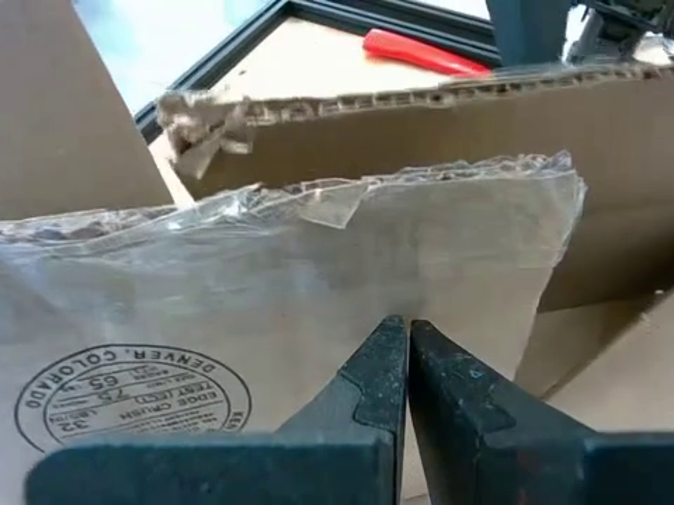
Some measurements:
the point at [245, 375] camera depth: 124 mm
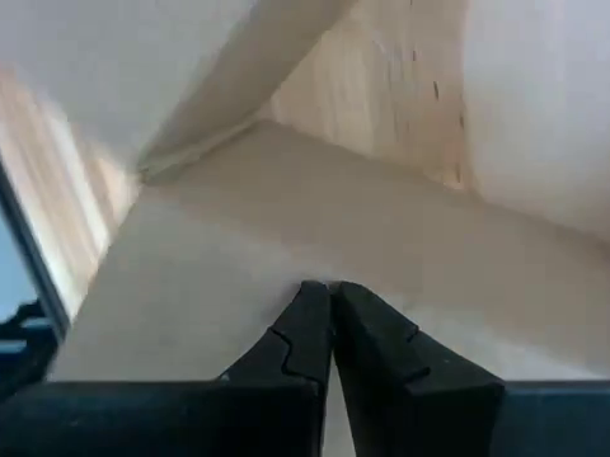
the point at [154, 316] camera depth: 101 mm
